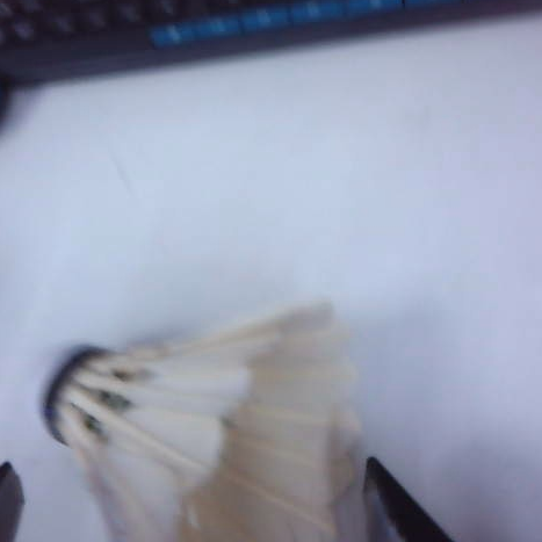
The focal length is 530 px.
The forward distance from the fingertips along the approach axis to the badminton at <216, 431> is 3.3 cm.
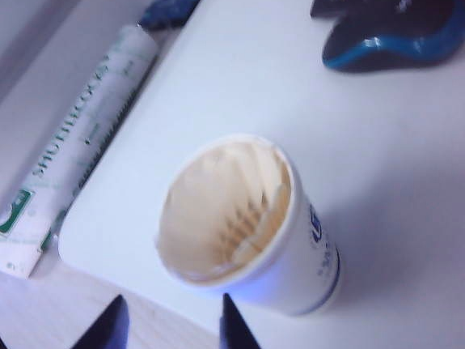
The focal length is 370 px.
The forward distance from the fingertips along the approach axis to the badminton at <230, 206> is 7.6 cm.
